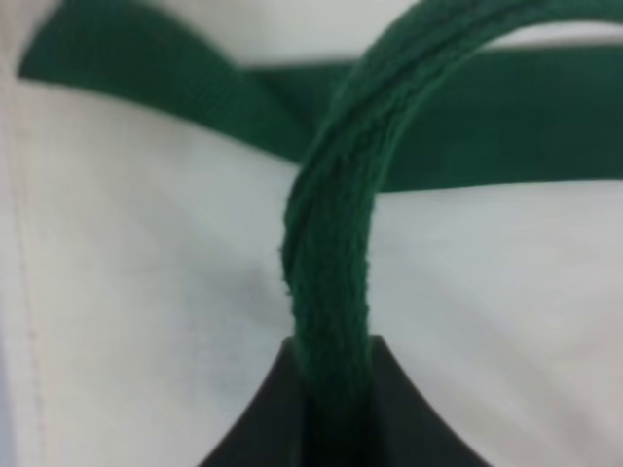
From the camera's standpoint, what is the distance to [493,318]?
0.217 metres

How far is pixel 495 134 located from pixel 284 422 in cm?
13.4

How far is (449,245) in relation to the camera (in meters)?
0.207

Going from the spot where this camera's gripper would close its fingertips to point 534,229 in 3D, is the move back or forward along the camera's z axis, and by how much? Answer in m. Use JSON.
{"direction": "forward", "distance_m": 0.083}

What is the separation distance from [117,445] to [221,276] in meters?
0.079

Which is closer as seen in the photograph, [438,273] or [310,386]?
[310,386]

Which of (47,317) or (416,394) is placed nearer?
(416,394)

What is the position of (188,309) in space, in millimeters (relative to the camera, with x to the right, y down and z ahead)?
(-45, 26, 209)

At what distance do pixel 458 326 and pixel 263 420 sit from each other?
0.142 meters

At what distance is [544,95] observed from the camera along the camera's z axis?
187 mm

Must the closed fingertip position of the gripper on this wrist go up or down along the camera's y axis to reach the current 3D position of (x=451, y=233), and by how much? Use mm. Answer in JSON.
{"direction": "up", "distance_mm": 31}

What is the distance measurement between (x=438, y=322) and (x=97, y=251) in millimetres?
123

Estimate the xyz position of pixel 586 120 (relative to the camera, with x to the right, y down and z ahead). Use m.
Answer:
(0.086, -0.037, 0.190)

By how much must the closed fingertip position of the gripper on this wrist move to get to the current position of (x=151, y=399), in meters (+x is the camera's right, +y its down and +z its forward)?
(-0.064, 0.029, 0.094)

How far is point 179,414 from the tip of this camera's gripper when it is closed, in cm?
11.5

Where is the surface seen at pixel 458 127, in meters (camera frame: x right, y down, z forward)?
(0.045, -0.035, 0.190)

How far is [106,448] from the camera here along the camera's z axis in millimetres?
223

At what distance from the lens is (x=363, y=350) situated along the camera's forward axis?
0.110m

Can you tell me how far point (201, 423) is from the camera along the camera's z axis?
0.219 metres

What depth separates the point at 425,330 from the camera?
216 millimetres

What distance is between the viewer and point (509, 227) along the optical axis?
20.6 cm

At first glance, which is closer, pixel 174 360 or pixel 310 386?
pixel 310 386

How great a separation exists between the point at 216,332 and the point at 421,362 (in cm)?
7.6

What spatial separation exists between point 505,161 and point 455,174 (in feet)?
0.055

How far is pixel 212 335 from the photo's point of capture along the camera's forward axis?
0.693ft
